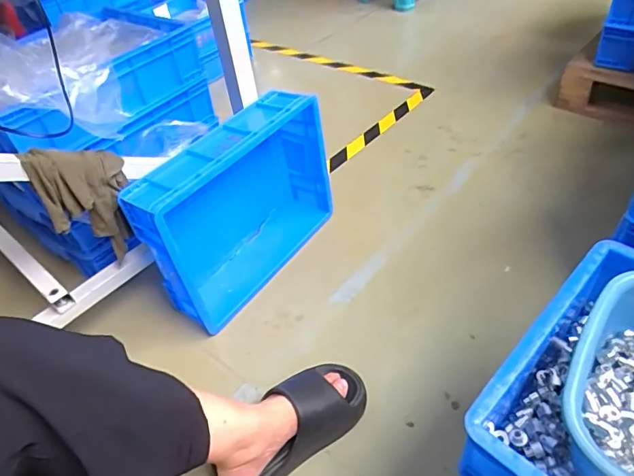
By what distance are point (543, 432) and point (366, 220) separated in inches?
26.08

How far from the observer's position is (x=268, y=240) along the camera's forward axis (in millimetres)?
1049

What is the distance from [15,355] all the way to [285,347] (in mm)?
498

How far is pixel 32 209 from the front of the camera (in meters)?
0.91

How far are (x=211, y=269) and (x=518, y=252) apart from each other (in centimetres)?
63.3

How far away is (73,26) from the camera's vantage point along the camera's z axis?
1008 mm

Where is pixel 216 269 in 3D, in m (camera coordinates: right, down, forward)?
(-0.210, 0.066, 0.978)

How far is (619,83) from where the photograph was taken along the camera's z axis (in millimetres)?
1235

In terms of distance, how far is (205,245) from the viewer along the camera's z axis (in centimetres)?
96.1

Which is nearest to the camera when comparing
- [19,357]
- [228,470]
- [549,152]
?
[19,357]

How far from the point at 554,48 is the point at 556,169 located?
63.6 centimetres

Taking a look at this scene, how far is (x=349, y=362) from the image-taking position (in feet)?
2.67

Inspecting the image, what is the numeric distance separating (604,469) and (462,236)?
2.224 ft

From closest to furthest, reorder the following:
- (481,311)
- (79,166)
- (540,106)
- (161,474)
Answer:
(161,474) → (79,166) → (481,311) → (540,106)

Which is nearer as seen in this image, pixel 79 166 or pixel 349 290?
pixel 79 166

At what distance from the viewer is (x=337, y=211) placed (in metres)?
1.10

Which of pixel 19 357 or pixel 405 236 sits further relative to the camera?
pixel 405 236

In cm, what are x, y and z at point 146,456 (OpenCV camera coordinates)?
(-17.7, 22.8, 48.6)

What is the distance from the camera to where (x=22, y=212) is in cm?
94.0

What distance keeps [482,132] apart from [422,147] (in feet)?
0.62

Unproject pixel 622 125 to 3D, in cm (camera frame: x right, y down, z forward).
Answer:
(85.9, -31.6, 131.2)

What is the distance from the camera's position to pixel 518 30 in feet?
5.40

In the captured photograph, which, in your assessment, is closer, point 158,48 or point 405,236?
point 158,48
